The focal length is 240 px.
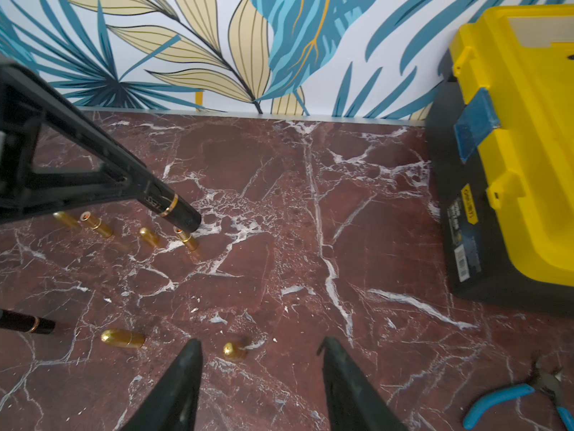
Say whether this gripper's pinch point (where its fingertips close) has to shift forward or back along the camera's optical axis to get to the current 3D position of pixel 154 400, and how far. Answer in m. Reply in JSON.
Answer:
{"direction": "back", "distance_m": 0.033}

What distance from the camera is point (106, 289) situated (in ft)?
1.18

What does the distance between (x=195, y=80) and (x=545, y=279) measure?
0.61 metres

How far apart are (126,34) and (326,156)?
1.546 ft

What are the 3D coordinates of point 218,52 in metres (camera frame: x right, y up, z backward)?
(-0.140, 0.307, -0.474)

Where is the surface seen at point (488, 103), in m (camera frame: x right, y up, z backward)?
(0.229, 0.120, -0.305)

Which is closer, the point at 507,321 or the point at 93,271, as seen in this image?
the point at 507,321

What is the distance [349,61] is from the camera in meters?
0.47

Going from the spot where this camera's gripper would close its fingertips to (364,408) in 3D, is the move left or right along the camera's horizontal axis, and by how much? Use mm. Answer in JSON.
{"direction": "right", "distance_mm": 30}

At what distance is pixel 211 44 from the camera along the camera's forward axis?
1.513 ft

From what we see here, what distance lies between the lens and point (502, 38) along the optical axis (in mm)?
323

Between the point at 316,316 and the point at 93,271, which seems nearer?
the point at 316,316

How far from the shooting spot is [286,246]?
39.3cm

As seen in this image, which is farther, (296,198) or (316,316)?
(296,198)

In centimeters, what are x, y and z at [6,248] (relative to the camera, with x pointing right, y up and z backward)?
(-52.4, -5.7, -39.5)

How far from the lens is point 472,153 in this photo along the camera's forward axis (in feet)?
1.05

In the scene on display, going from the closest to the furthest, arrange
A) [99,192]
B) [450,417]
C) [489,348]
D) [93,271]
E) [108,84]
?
[99,192] < [450,417] < [489,348] < [93,271] < [108,84]

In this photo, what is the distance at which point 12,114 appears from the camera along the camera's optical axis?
0.09 meters

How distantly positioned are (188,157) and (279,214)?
9.37 inches

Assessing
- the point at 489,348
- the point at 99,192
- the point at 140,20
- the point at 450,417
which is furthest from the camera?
the point at 140,20

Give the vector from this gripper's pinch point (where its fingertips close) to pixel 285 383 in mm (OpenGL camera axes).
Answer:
(7, -145, -210)

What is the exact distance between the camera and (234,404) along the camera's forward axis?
294mm

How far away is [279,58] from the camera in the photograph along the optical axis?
47.3 cm

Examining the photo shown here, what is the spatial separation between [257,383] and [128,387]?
6.71 inches

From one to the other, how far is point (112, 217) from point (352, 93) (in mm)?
531

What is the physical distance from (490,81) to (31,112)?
1.415 feet

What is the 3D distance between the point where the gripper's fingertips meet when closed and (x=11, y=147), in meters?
0.14
